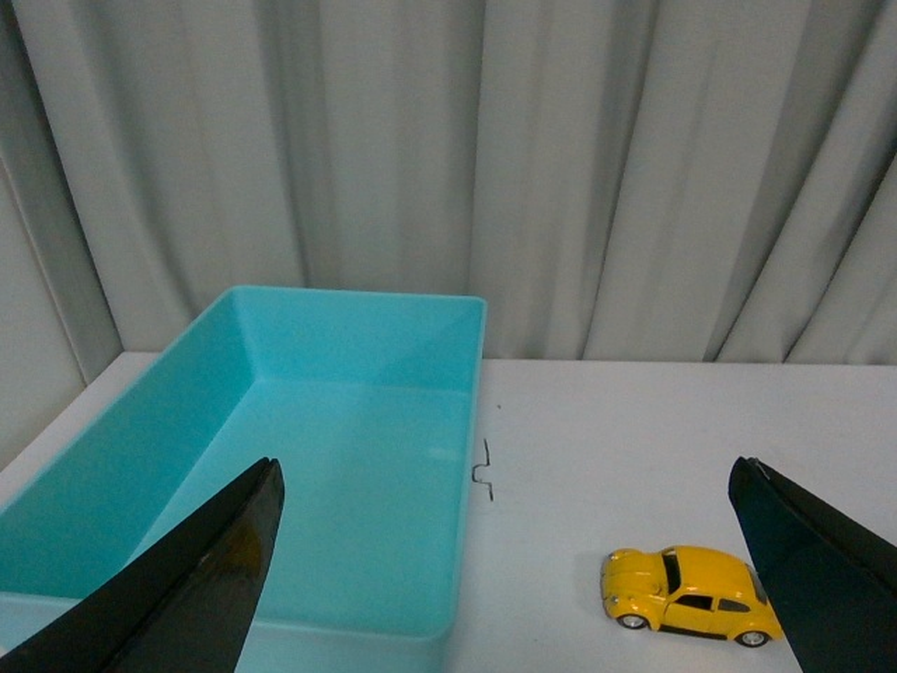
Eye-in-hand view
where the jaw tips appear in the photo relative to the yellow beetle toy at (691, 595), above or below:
Above.
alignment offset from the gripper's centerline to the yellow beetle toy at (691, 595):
Right: 13.3 cm and down: 21.8 cm.
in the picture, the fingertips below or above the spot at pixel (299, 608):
Above.
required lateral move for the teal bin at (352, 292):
Left.
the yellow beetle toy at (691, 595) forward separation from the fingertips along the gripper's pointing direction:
12.9 cm.
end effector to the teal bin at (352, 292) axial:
38.6 cm.
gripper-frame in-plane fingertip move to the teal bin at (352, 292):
Left: 9.5 cm and down: 14.3 cm.
